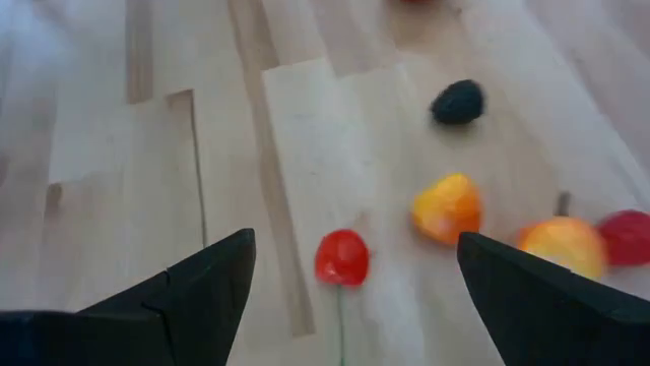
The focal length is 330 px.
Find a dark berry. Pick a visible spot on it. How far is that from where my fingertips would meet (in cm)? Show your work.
Where the fingertips would meet: pixel (358, 243), depth ≈ 11.0 cm
Dark berry: pixel (458, 104), depth ≈ 16.7 cm
Ahead = object depth - fingertip depth = 16.7 - 11.0 = 5.7 cm
Right of the fingertips ≈ 5.6 cm
Down from the fingertips ≈ -6.1 cm
Total distance = √(ahead² + right² + down²) = √(5.7² + 5.6² + (-6.1)²) = 10.1 cm
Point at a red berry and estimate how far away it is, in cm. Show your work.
Location: (341, 257)
Opposite edges: (338, 284), (347, 230)
Size in the image = √((347 - 338)² + (284 - 230)²) = 55 px
True size ≈ 2.3 cm
Distance from the camera = focal length × true size / size in the image = 330 × 2.3 / 55 = 13.8 cm
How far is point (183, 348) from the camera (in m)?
0.064
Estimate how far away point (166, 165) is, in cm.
18.3
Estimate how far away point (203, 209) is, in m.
0.171
